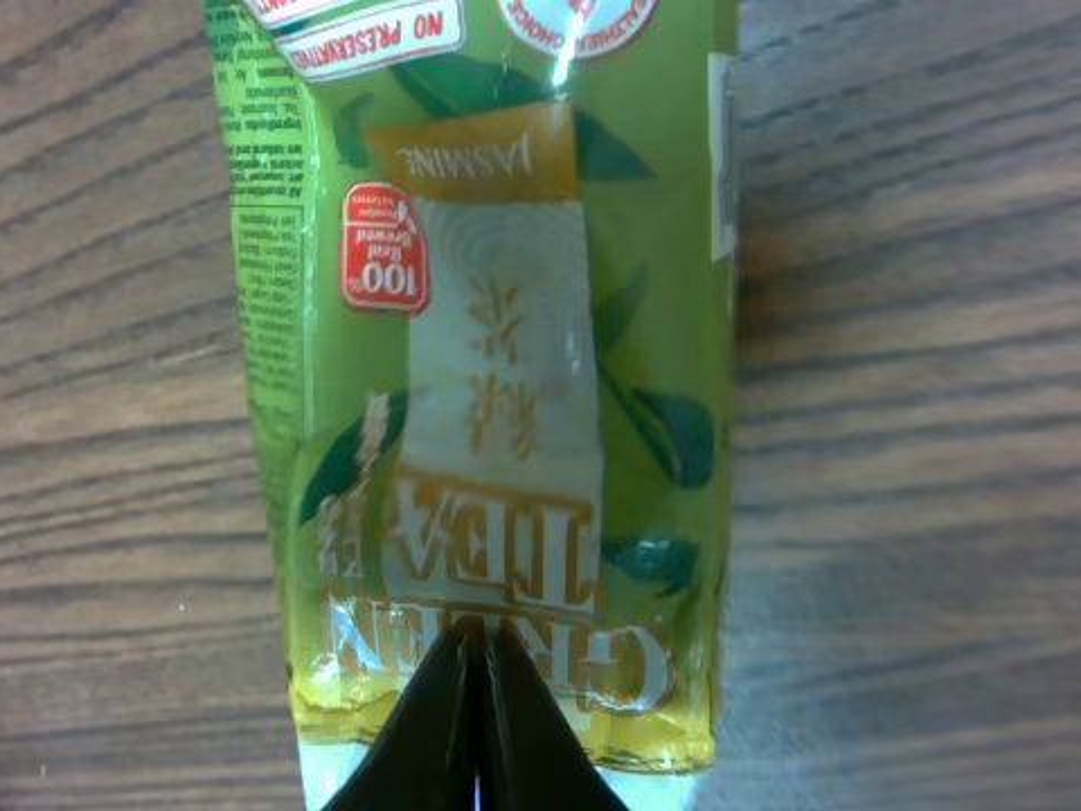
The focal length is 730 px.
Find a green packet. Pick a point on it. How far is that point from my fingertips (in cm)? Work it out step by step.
Where the fingertips would meet: pixel (473, 671), depth: about 9.5 cm
Green packet: pixel (478, 143), depth: about 8.1 cm
Forward = object depth - fingertip depth = 8.1 - 9.5 = -1.4 cm
Right of the fingertips: about 0.1 cm
Down from the fingertips: about -6.4 cm
Total distance = sqrt(forward^2 + right^2 + down^2) = sqrt((-1.4)^2 + 0.1^2 + (-6.4)^2) = 6.6 cm
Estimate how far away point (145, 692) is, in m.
0.155
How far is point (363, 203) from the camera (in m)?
0.086
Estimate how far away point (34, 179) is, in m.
0.128
